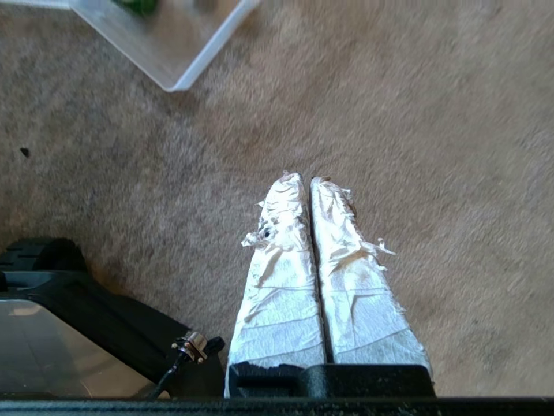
Question: Would you say the spot at (458, 77) sits under 110 centimetres away from the camera?
Answer: yes

Question: Tell me if the spot at (150, 390) is nearer to the camera than 50 centimetres.
Answer: yes

Question: Which object lies further away from the lens, the spot at (62, 318) or the spot at (521, 347)?
Answer: the spot at (521, 347)

Question: What's the straight distance from the spot at (521, 347) over to the spot at (150, 390) in cm?
Answer: approx. 58.7 centimetres

Question: Distance of the spot at (211, 315) from the lens in cm?
Answer: approx. 59.6 centimetres

Question: depth from camera for the spot at (171, 241)
In cm, please.
Answer: approx. 57.9 centimetres

